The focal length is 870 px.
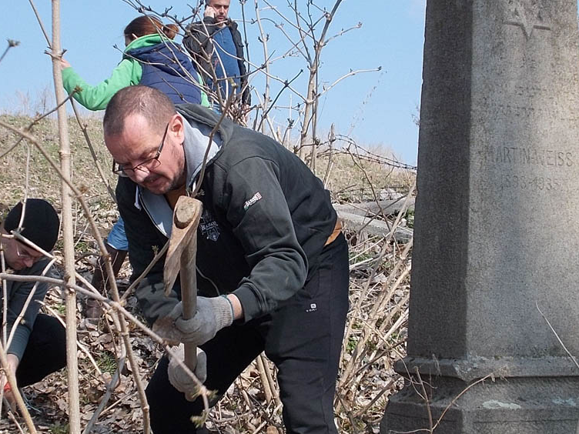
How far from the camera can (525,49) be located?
2.96 m

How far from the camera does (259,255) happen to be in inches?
105

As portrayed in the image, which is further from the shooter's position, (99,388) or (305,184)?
(99,388)

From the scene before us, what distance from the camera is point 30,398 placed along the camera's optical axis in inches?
190

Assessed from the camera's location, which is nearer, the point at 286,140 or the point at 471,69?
the point at 471,69

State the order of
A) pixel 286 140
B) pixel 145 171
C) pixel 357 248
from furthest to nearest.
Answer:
pixel 357 248 → pixel 286 140 → pixel 145 171

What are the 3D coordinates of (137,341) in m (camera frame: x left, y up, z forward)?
(0.91, -0.75, 5.18)

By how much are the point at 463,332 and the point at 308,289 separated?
0.53 metres

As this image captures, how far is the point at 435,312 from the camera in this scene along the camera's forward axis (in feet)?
9.74

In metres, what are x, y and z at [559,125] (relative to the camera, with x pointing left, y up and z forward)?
(-0.91, 0.31, 2.99)

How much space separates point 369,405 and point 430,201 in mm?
1268

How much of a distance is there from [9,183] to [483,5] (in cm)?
657

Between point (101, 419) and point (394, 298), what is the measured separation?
1910 mm

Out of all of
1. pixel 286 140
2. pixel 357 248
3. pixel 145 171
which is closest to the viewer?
pixel 145 171

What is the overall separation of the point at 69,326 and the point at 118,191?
0.96 metres

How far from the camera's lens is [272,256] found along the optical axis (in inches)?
104

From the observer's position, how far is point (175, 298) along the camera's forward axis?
2644 mm

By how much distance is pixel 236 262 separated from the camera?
2988 millimetres

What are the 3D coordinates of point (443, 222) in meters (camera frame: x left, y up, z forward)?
(-0.52, -0.02, 2.96)

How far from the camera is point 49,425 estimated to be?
4.54 m

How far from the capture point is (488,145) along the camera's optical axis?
2.92 metres

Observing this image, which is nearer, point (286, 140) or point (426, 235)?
point (426, 235)

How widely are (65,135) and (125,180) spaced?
2.88 feet
